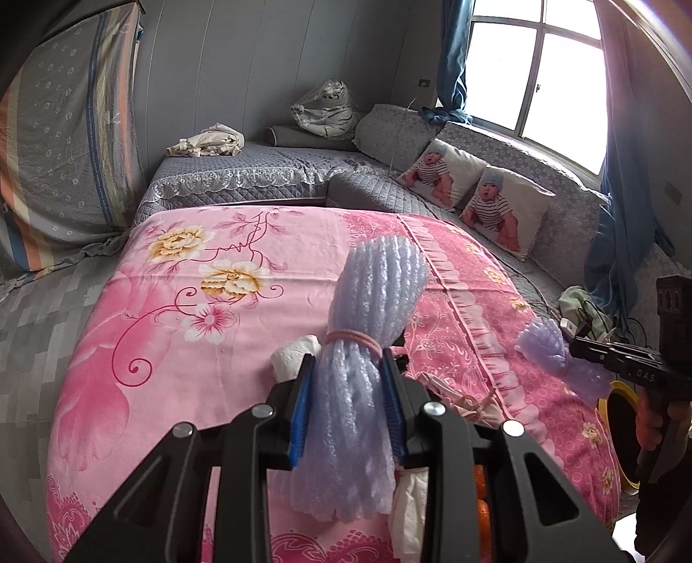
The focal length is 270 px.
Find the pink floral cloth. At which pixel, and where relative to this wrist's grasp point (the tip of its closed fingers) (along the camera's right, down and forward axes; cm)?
[173,329], offset (-19.2, 0.4, 12.0)

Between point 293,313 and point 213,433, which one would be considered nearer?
point 213,433

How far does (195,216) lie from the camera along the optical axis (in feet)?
1.426

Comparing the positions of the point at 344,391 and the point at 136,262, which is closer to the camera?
the point at 344,391

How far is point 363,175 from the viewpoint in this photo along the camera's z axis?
132.8cm

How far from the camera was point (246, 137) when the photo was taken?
1760mm

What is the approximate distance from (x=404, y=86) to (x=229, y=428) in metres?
2.753

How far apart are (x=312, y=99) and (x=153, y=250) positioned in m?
1.849

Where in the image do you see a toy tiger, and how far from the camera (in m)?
[329,108], 1.725 m

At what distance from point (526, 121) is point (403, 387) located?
2104 millimetres

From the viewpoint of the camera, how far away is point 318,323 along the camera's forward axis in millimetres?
303

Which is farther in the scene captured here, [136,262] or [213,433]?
[136,262]

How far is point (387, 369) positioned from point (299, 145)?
2035 mm

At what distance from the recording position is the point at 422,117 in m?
1.520

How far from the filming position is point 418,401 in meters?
0.084

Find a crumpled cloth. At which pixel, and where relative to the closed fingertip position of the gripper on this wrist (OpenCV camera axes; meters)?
(208,141), offset (-0.843, -0.970, 1.137)

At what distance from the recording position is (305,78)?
1.632 m

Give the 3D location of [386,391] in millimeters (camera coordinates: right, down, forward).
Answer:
(15, 36, 93)

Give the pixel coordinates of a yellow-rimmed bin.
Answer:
[623,416]

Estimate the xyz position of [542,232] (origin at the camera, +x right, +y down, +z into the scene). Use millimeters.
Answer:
(929, -293, 986)

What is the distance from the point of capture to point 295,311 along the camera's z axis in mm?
310

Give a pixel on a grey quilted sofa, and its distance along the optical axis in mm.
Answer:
[268, 173], 1177 mm
